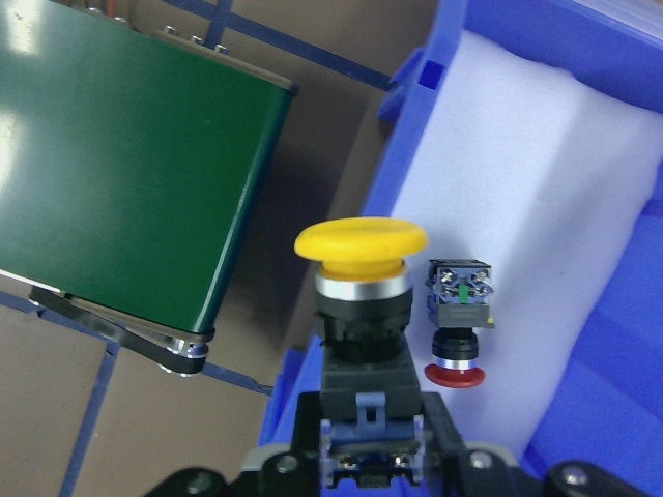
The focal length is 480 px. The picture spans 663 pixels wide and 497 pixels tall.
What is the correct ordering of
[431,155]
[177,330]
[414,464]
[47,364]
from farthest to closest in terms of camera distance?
[47,364], [431,155], [177,330], [414,464]

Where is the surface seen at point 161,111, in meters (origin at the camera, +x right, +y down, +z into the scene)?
(-0.094, -0.075, 0.263)

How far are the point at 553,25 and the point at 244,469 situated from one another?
11.27 inches

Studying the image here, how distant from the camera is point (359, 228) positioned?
5.79 inches

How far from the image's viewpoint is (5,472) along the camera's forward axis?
375 millimetres

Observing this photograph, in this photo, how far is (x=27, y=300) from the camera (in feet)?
1.16

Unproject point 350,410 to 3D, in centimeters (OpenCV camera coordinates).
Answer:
(0.5, 4.6, 13.5)

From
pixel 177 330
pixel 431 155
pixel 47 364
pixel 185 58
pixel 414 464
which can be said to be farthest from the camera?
pixel 47 364

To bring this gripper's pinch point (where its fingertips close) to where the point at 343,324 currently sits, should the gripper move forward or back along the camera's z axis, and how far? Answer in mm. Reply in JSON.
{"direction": "back", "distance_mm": 20}

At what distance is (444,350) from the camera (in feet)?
0.99

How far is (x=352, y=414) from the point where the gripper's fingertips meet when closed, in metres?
0.03

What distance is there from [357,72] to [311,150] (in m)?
0.06

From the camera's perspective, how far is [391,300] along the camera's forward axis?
140 mm

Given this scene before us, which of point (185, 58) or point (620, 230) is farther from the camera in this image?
point (620, 230)

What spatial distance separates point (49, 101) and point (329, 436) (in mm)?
241

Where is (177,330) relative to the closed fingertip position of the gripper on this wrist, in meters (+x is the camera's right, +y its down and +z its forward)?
(-0.103, -0.009, 0.122)

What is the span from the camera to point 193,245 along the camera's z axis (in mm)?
276

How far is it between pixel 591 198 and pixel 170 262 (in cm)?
27.2

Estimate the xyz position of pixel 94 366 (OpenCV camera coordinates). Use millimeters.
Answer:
(-180, 88, 362)

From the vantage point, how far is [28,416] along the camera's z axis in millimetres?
367

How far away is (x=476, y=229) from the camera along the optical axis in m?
0.32

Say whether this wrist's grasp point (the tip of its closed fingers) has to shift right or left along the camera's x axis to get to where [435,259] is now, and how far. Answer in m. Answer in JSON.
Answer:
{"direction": "right", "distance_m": 0.056}

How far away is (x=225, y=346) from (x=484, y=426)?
7.75 inches

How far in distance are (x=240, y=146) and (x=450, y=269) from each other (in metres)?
0.14

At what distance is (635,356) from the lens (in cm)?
28.5

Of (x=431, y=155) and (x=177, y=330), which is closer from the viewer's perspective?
(x=177, y=330)
